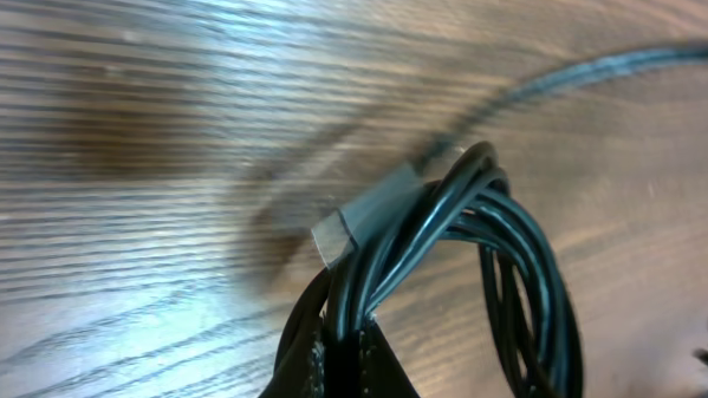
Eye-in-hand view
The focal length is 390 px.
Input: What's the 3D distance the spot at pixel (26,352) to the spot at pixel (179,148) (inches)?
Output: 3.1 in
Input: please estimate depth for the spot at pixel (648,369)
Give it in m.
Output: 0.316 m
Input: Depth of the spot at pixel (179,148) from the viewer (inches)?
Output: 4.7 in
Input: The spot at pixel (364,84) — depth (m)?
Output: 0.140 m
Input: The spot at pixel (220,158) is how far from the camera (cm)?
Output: 12.6 cm
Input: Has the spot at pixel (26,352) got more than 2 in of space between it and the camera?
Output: yes
